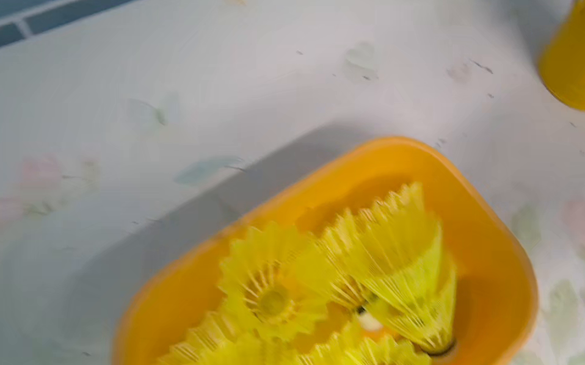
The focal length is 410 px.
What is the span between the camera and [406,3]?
0.457 m

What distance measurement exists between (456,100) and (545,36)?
0.158 meters

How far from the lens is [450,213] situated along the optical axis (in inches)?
11.48

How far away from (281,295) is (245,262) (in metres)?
0.029

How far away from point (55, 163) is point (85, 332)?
0.129 metres

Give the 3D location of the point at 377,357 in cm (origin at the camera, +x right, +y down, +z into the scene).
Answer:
(5.2, 9.9, 23.3)

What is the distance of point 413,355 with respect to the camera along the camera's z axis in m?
0.229

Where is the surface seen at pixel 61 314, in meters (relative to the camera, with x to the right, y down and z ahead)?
(-0.151, 0.085, 0.301)

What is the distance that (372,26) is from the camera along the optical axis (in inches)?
17.27

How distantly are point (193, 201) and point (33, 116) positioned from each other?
5.58 inches

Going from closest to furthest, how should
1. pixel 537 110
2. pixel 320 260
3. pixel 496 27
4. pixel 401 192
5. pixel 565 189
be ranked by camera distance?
1. pixel 320 260
2. pixel 401 192
3. pixel 565 189
4. pixel 537 110
5. pixel 496 27

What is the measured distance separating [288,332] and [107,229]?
0.542 feet

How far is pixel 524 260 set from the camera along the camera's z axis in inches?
9.96

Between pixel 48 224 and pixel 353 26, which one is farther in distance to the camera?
pixel 353 26

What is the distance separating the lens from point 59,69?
391mm

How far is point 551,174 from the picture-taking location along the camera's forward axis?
0.363m

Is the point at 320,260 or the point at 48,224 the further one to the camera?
the point at 48,224

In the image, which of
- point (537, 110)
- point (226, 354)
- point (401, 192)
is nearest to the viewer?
point (226, 354)

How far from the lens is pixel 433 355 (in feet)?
0.865

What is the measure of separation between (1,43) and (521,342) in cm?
47.4

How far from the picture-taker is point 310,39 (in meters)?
0.424

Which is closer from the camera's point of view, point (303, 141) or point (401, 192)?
point (401, 192)

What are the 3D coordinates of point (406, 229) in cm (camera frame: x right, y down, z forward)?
(7.9, 3.1, 27.1)
